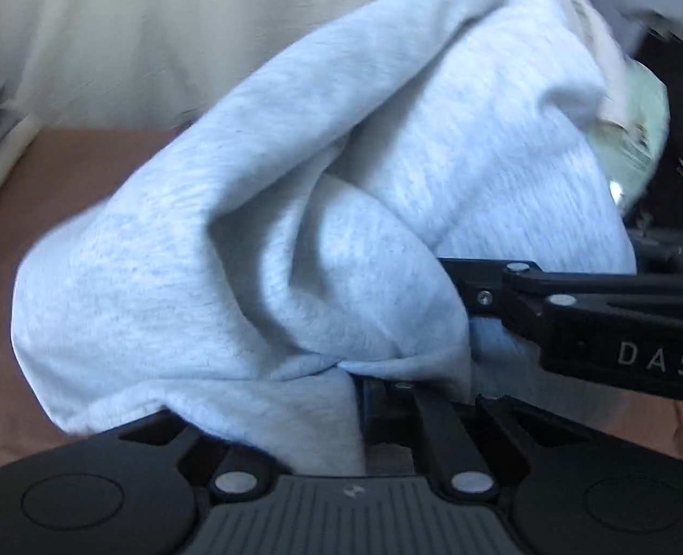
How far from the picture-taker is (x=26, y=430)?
242 mm

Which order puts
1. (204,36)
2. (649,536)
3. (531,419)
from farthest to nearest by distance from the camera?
1. (204,36)
2. (531,419)
3. (649,536)

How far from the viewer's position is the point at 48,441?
0.244m

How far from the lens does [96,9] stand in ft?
1.595

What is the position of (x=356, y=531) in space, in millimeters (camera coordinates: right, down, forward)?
(2, 37, 51)

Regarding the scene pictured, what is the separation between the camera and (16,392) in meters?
0.262

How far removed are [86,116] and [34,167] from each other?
0.270 metres

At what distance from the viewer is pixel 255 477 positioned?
61 millimetres

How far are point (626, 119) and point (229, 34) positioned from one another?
1078 millimetres

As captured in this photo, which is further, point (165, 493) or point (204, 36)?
point (204, 36)

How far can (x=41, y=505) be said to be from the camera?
45 mm

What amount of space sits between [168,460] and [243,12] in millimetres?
708

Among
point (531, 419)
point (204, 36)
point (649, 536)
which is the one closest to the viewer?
point (649, 536)

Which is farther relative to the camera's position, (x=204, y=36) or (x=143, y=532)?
(x=204, y=36)

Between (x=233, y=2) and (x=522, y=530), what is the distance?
73.8cm

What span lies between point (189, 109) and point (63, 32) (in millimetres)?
305

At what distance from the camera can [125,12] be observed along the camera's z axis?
500 millimetres

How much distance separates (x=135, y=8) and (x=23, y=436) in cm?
64.4

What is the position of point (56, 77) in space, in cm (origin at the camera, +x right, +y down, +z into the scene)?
(-51.4, -36.2, 52.6)

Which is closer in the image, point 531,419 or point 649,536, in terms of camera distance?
point 649,536

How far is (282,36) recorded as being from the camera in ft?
2.028

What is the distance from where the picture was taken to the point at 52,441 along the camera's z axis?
0.808ft

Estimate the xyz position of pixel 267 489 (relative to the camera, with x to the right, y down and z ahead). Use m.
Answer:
(-0.013, 0.035, 0.060)
